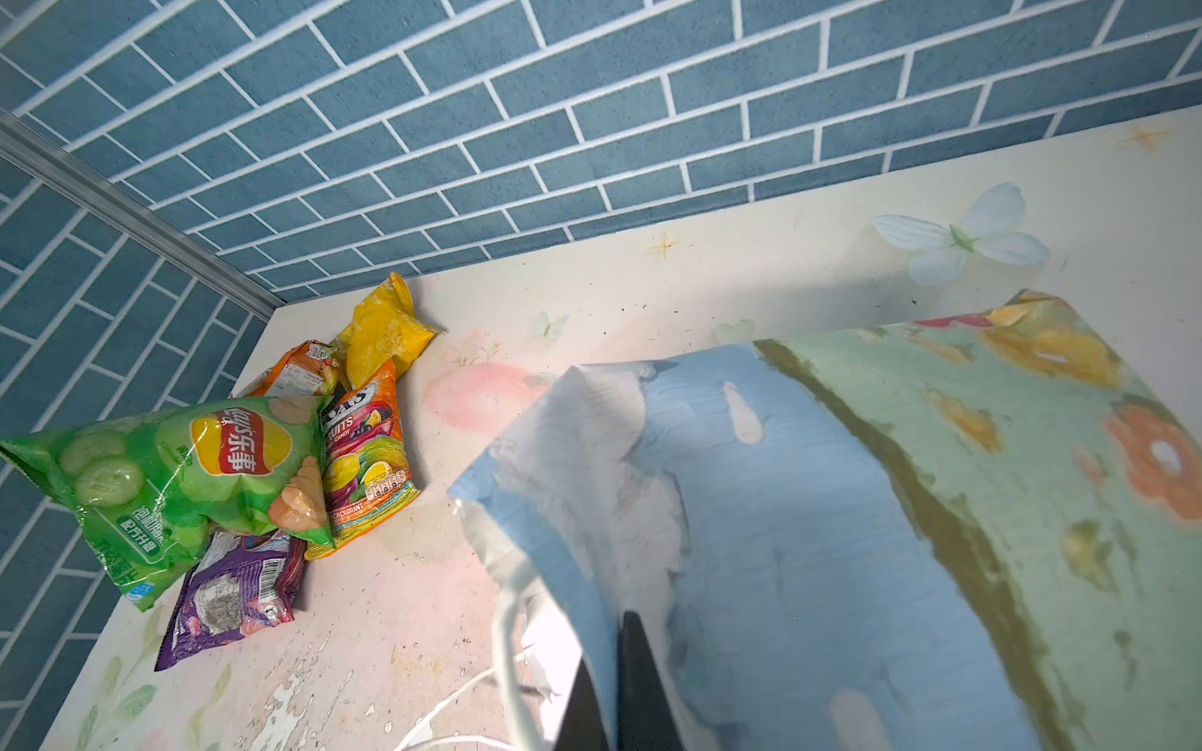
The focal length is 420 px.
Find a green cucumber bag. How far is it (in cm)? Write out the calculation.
Position in the image: (148, 475)
Endpoints: (161, 411), (188, 569)
Apparent span = √((188 − 161)² + (569 − 411)²) = 160 px
True span ≈ 12.3 cm
Depth = focal length × true span ÷ apparent span = 420 × 12.3 ÷ 160 = 32.3 cm
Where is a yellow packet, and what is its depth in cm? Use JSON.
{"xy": [382, 335], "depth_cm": 49.3}
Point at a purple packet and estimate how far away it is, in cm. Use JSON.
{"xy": [244, 582], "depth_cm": 39.3}
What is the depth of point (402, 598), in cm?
37.2
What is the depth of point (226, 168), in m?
0.493
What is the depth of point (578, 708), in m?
0.061
